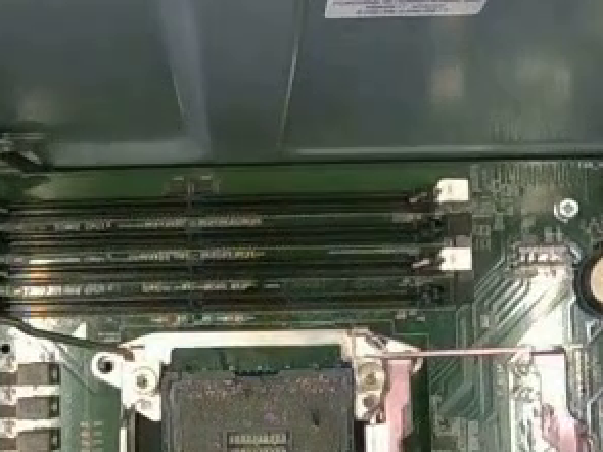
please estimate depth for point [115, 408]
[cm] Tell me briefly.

Point [115, 408] is at a depth of 24.4 centimetres.

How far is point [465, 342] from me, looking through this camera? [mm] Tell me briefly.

Point [465, 342] sits 257 millimetres from the camera.

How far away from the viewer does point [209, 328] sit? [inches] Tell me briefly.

The z-distance from the camera to point [209, 328] is 9.9 inches.

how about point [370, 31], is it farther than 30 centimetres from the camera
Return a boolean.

false

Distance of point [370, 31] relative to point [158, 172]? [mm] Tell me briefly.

The straight-line distance between point [158, 172] and point [370, 31] is 108 millimetres.

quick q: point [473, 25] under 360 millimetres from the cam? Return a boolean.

true

